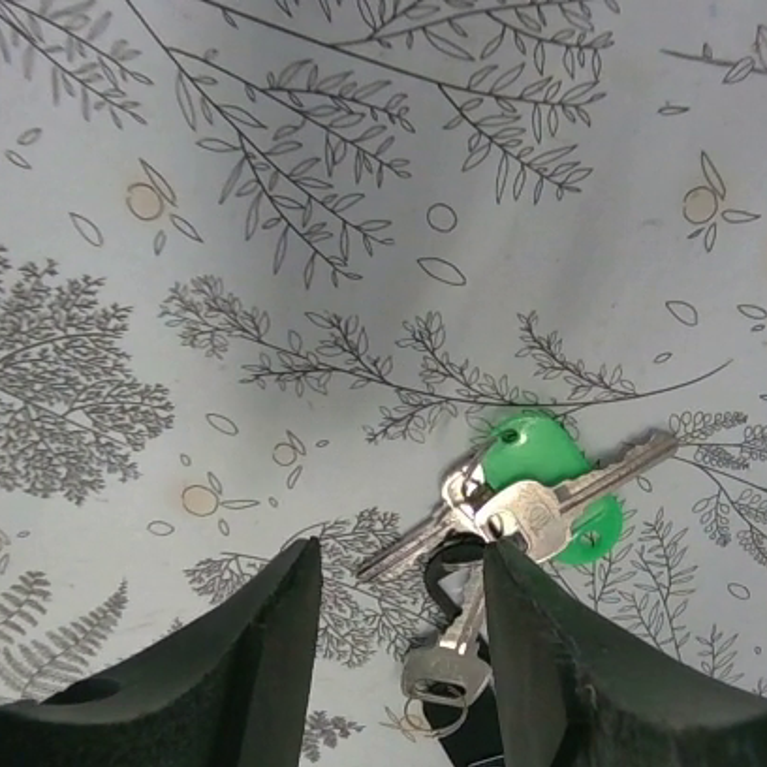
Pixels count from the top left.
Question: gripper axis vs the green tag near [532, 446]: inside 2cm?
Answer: no

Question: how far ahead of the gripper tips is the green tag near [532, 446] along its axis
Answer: Looking down the gripper's axis, the fingertips are behind the green tag near [532, 446] by 3.5cm.

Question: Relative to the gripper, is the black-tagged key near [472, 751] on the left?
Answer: no

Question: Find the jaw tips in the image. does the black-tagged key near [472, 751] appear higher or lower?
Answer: In the image, the black-tagged key near [472, 751] appears lower than the jaw tips.

